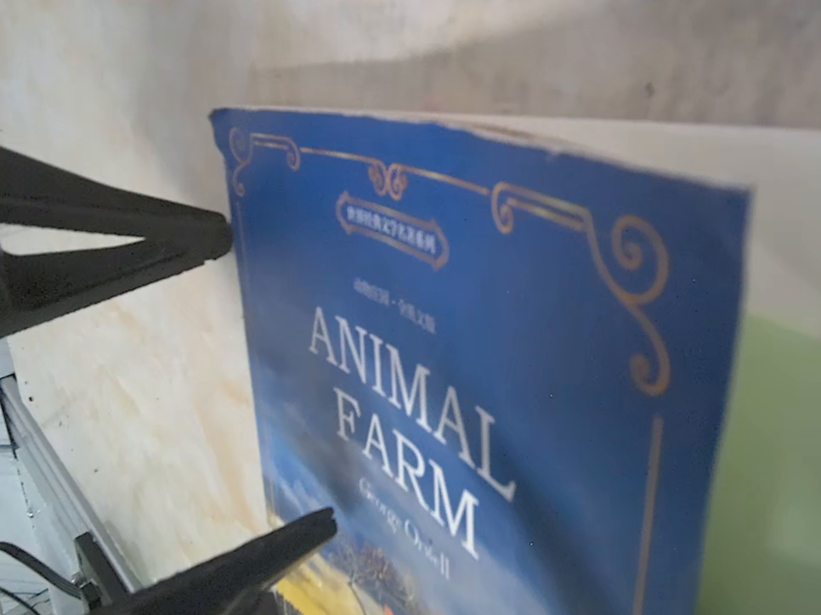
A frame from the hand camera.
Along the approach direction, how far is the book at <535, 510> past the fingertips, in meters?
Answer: 0.011 m.
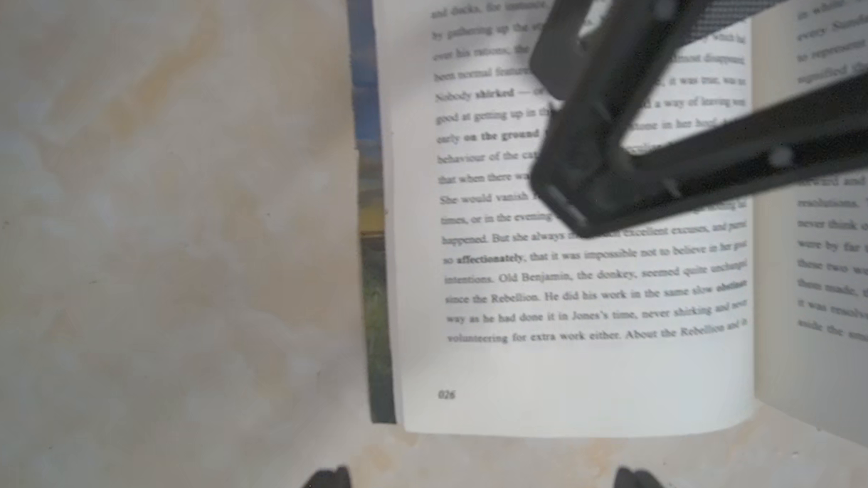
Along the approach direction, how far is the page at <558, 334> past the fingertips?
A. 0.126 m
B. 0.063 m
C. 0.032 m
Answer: B.
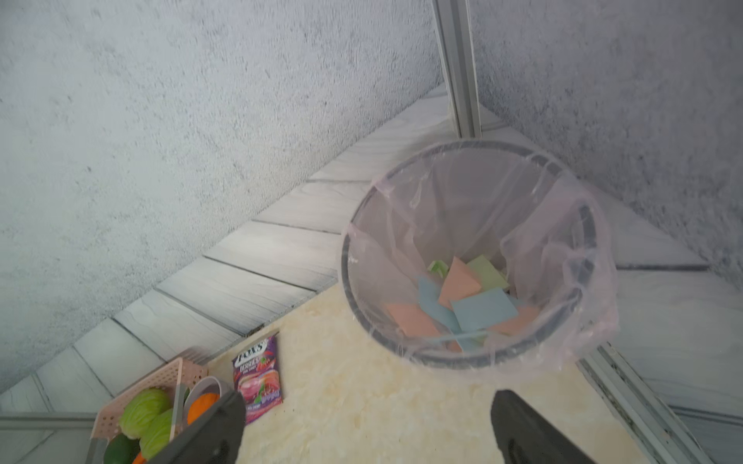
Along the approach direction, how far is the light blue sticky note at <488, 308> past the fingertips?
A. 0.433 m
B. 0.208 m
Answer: B.
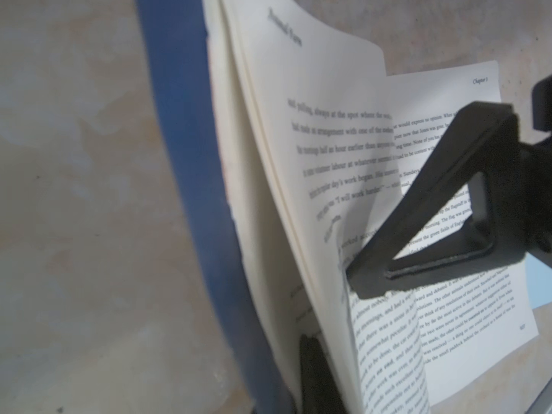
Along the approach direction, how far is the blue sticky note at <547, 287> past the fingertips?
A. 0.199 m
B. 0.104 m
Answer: B.
